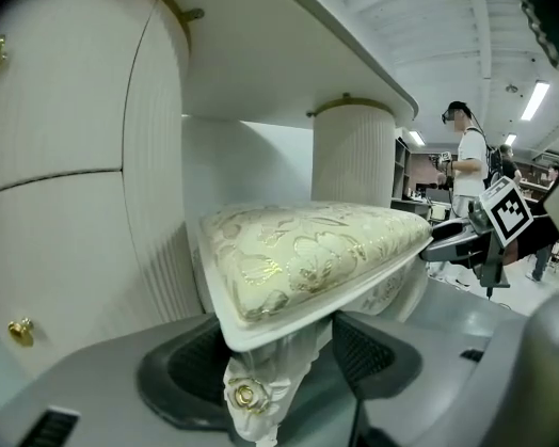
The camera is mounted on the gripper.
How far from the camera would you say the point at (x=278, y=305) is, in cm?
About 7.4cm.
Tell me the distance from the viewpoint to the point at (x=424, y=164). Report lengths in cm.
About 411.6cm.
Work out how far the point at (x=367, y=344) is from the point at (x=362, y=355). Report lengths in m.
About 0.009m.
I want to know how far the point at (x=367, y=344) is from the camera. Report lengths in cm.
About 5.6cm.
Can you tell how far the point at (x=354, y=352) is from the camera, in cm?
About 6.2cm.
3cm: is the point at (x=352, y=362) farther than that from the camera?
Yes.
